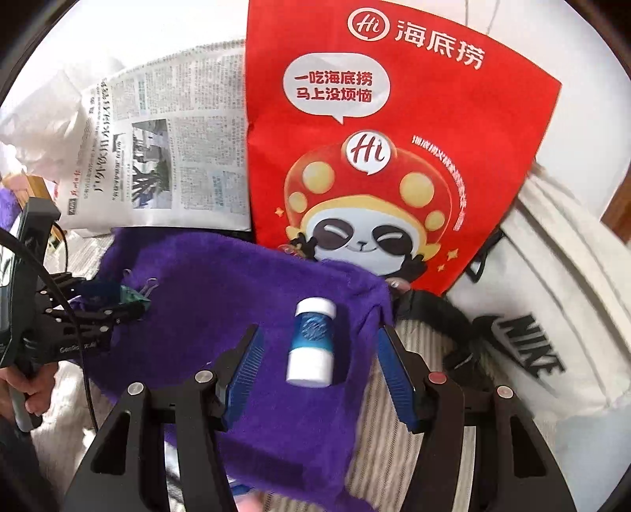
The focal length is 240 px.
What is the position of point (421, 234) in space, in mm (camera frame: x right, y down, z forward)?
(89, -30, 200)

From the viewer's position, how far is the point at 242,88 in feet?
0.479

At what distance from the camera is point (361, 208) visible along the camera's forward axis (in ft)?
0.643

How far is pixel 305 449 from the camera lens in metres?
0.161

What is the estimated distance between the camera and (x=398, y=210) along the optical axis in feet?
0.618

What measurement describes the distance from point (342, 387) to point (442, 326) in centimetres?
13.1

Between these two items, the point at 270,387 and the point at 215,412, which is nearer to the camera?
the point at 215,412

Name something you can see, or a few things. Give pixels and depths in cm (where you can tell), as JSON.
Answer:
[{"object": "red paper bag", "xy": [394, 137], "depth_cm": 14.9}, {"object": "white Nike bag", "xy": [551, 334]}, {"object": "eraser", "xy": [312, 342], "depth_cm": 19.1}]

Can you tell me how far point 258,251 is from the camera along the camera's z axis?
0.249 metres

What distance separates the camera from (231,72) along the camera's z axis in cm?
13.5

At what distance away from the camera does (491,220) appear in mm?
168

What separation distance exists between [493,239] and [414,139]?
4.89 inches

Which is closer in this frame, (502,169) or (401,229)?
(502,169)

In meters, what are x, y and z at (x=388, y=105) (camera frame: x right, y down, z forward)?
(0.046, -0.111, 0.133)

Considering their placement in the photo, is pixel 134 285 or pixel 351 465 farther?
pixel 134 285

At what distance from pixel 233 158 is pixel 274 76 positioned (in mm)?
87

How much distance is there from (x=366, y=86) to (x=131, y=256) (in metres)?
0.324

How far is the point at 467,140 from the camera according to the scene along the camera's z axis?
13.1cm
